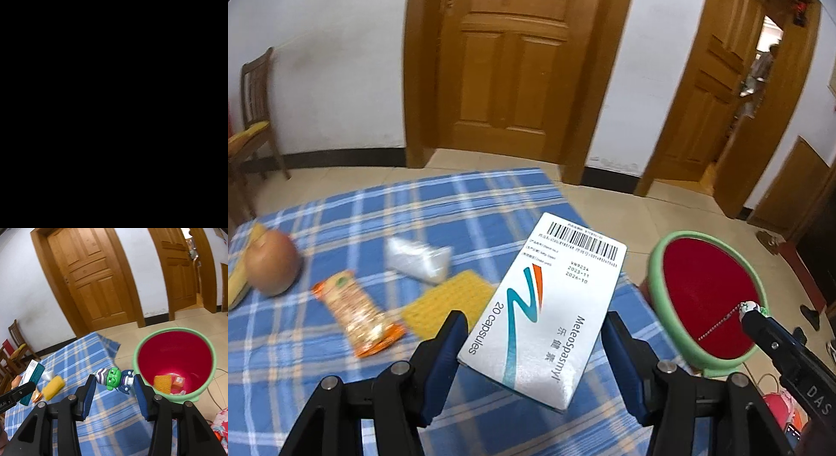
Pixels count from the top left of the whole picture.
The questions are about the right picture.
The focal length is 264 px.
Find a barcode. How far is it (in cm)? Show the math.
Pixel: (583, 241)
Opposite edges: (549, 227), (616, 254)
Apparent size = √((616 − 549)² + (254 − 227)²) = 72 px
Actual size ≈ 3.5 cm
Distance = focal length × actual size ÷ apparent size = 264 × 3.5 ÷ 72 = 12.8 cm
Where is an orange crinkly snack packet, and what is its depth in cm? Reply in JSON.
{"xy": [357, 314], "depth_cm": 18.4}
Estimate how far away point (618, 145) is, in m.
1.263
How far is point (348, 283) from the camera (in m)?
0.200
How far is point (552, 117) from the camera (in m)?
1.351
